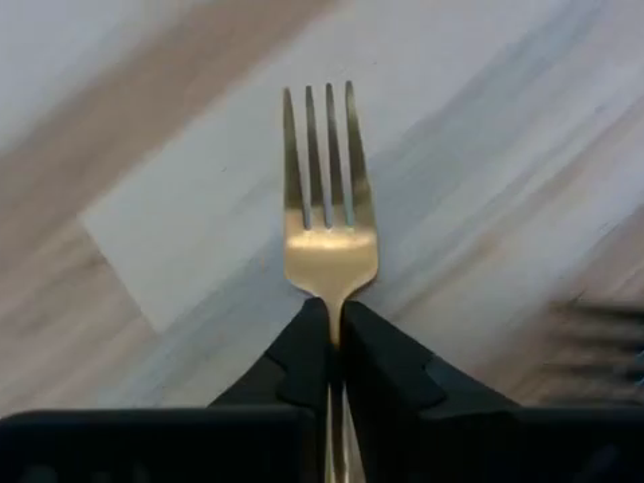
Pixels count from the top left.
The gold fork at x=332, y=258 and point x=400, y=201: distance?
2.5 cm.
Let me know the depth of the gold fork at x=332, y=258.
11.4 cm.
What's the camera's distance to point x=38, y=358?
12.0 cm.
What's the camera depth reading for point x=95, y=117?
13.2 cm.
